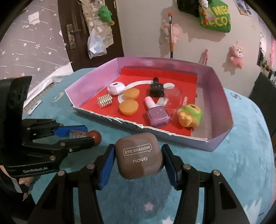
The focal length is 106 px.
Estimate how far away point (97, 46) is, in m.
0.747
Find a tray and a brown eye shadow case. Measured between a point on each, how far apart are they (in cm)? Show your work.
Tray: at (227, 111), depth ≈ 10.7 cm
Brown eye shadow case: at (139, 159), depth ≈ 9.6 cm
Offset in the image plane ≈ 13.3 cm
Depth offset = 10.7 - 9.6 = 1.1 cm
Straight-line distance = √(offset in the image plane² + depth offset²) = √(13.3² + 1.1²) = 13.3 cm
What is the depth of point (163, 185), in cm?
11.7
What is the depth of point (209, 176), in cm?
6.4
